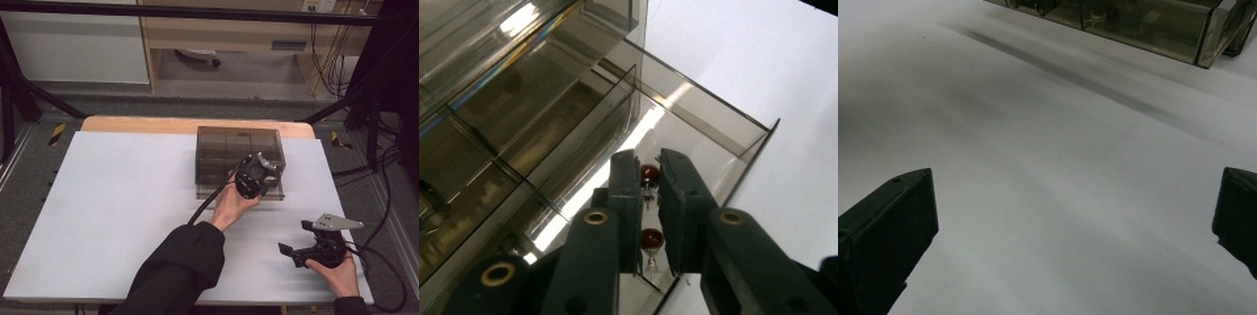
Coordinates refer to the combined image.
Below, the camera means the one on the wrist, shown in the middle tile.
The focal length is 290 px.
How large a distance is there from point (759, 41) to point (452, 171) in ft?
0.73

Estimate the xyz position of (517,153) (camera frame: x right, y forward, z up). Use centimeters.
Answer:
(-4.0, 10.0, 0.2)

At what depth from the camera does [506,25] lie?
7.5 centimetres

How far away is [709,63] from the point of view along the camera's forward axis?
0.21m

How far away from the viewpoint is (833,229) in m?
0.16

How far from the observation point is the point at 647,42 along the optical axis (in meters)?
0.21

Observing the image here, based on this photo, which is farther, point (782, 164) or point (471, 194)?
point (782, 164)

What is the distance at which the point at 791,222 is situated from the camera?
159 millimetres

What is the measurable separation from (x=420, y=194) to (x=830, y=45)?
0.27 metres

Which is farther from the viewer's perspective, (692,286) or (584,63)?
(692,286)

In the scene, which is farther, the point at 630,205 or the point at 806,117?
the point at 806,117

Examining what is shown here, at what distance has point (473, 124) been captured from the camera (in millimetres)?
76

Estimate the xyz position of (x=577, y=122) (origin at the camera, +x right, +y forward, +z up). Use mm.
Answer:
(-22, 121, 15)

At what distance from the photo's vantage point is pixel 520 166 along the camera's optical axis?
0.10 metres

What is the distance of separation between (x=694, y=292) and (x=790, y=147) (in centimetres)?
10.6

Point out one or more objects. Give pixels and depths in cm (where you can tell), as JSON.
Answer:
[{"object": "pulled-out drawer", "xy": [713, 131]}, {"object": "metal pin", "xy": [651, 174], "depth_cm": 9.8}]

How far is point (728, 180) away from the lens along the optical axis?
6.62 inches

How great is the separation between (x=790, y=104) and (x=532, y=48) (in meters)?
0.18
